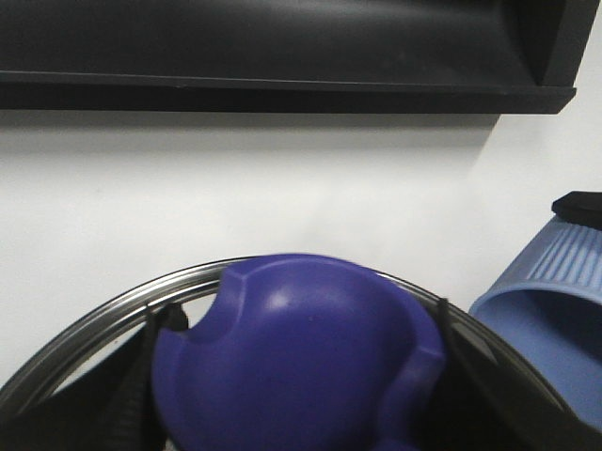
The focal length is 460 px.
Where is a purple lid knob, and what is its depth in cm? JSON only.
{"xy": [312, 354], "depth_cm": 10.9}
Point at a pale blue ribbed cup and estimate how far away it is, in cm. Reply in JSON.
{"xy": [565, 274], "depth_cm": 17.6}
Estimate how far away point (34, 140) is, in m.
0.338
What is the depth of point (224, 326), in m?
0.104
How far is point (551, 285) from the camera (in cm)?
17.2
